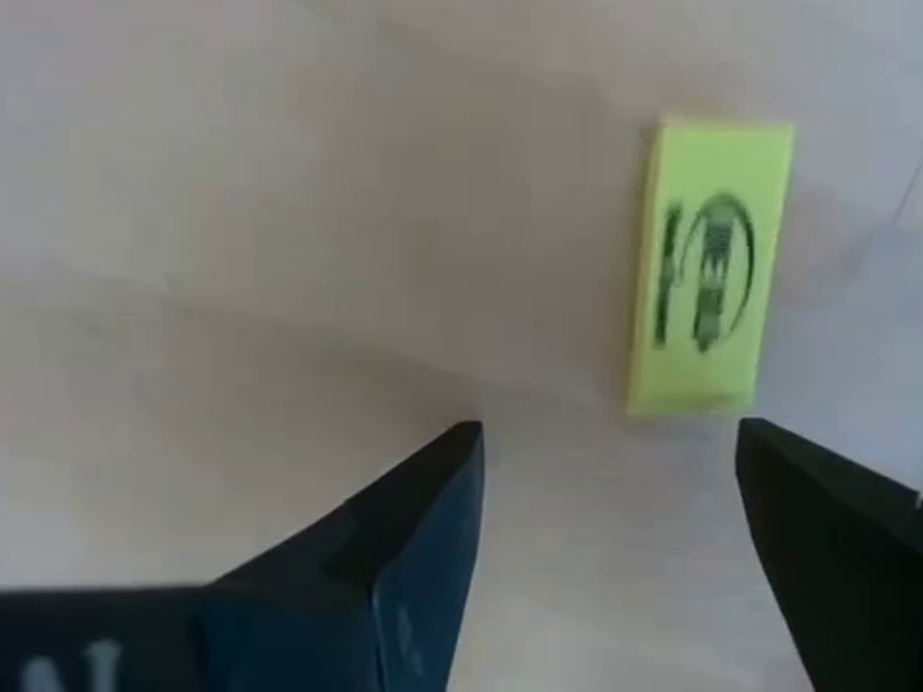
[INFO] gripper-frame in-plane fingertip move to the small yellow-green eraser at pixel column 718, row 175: 1.5 cm right and 4.7 cm up
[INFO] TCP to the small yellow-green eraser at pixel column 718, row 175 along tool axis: 0.5 cm
